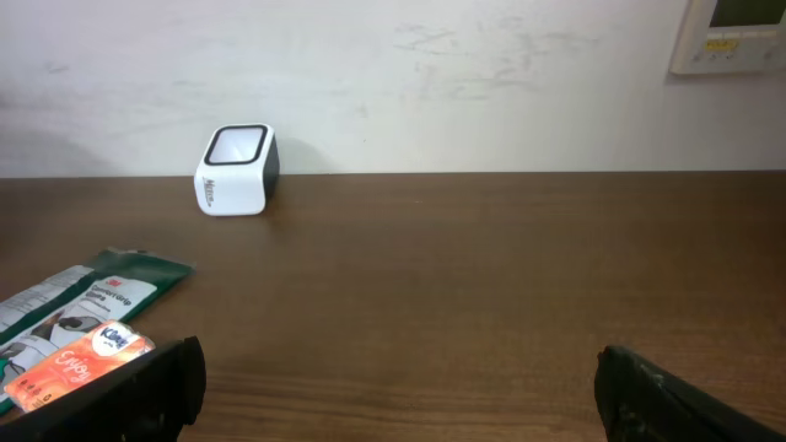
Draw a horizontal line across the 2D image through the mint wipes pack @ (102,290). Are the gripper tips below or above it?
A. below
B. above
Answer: A
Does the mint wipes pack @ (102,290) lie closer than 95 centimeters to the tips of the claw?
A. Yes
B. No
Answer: A
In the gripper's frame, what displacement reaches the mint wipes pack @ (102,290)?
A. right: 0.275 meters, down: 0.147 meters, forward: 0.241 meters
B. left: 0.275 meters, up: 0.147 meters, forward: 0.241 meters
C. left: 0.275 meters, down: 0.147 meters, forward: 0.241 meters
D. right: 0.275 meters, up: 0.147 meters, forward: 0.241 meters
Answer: C
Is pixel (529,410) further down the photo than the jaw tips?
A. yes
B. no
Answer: A
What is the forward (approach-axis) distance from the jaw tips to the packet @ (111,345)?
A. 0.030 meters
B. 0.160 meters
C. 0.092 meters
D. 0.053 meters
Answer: B
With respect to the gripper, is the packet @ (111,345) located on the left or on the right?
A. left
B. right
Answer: A
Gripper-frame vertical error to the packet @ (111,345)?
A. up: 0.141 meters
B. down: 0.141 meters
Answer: B
